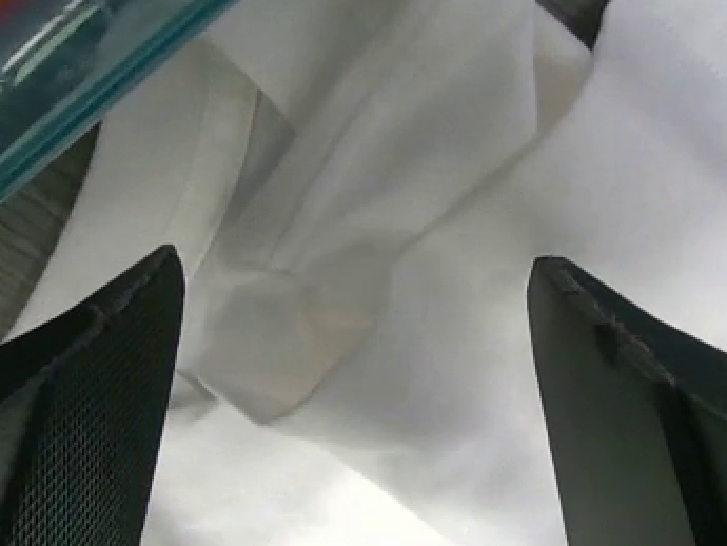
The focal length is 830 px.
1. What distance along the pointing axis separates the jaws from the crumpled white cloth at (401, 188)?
1.7 cm
